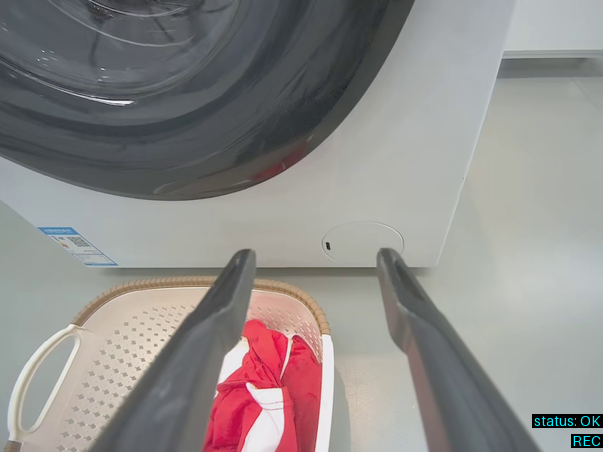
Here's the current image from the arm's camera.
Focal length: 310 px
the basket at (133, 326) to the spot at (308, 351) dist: 22.0 centimeters
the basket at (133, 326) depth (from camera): 38.3 centimeters
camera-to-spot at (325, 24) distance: 21.7 centimeters
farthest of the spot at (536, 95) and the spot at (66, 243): the spot at (536, 95)
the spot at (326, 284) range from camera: 48.6 centimeters
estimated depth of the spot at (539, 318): 37.9 centimeters
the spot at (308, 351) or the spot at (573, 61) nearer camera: the spot at (308, 351)
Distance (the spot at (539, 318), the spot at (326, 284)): 30.2 centimeters
